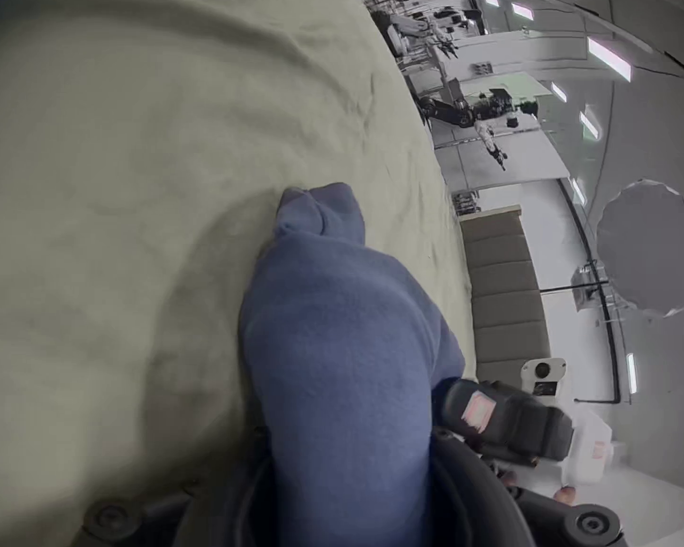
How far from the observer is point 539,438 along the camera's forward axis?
0.12m

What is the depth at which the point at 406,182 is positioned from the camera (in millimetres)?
349

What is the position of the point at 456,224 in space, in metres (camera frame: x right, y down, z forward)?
(0.547, -0.246, 1.213)

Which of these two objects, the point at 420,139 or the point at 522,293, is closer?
the point at 420,139

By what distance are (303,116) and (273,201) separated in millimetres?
66

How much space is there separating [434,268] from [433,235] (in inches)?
3.65

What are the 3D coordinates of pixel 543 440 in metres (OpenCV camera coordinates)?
(0.132, 0.106, 0.119)

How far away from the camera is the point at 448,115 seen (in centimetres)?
225.3

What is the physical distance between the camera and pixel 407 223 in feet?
1.02

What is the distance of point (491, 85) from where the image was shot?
306.6 centimetres

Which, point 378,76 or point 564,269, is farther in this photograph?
point 564,269

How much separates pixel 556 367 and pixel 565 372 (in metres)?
0.01

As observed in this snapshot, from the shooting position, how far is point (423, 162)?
573mm

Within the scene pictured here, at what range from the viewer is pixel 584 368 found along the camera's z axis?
441.6 centimetres

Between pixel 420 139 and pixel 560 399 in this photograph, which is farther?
pixel 420 139

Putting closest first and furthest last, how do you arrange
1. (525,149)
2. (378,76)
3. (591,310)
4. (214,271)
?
(214,271) < (378,76) < (525,149) < (591,310)

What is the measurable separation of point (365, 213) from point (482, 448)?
0.600 ft

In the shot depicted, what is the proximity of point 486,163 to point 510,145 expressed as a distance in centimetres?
48.2

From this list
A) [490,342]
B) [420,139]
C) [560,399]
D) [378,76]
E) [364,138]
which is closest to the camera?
[560,399]

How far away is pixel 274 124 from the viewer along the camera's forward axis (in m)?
0.12

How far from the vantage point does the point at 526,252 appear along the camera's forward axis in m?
1.14

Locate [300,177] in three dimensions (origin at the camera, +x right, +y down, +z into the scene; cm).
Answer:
(-2.1, -4.8, 13.0)

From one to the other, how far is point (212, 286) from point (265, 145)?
6.7cm
